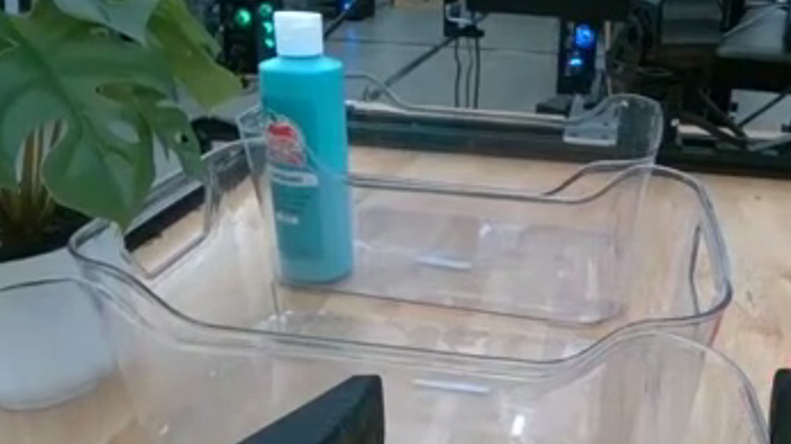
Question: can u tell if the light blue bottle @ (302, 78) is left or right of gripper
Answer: Left!

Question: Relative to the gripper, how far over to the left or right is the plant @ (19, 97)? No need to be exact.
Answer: I'd say 0.18 m to the left.

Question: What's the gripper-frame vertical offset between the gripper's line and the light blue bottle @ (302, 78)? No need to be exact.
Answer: Just 0.01 m up.

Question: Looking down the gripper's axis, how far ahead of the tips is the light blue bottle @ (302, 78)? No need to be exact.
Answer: Close to 0.34 m.

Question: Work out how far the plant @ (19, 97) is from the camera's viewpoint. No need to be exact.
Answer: It's roughly 0.25 m from the lens.

